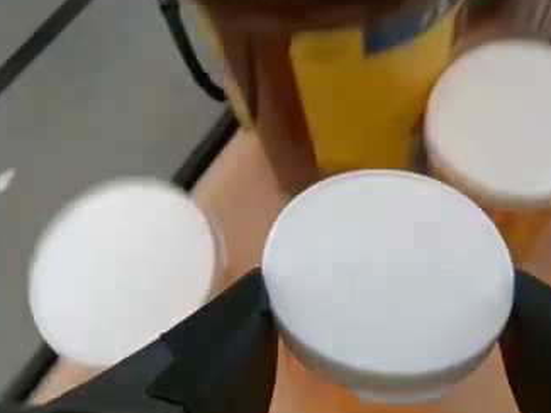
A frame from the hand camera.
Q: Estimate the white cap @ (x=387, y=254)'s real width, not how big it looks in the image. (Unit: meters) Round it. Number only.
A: 0.04
